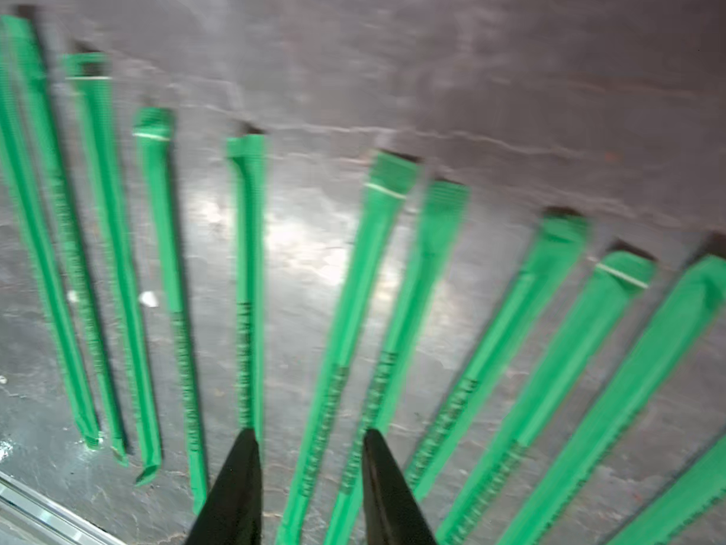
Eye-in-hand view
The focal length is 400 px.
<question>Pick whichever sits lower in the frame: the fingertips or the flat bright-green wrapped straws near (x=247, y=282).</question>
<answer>The fingertips</answer>
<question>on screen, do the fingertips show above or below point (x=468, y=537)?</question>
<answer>Above</answer>
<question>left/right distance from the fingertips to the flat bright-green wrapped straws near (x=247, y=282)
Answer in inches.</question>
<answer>Left 1.1 in</answer>
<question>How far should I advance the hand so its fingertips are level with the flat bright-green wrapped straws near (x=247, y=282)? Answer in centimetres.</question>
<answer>~8.0 cm</answer>
